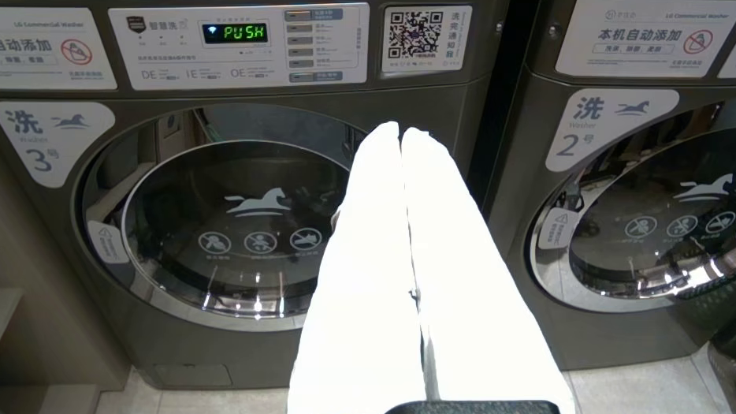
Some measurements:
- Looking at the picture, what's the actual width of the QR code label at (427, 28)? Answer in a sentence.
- The physical width of the QR code label at (427, 28) comes out to 9.9 cm.
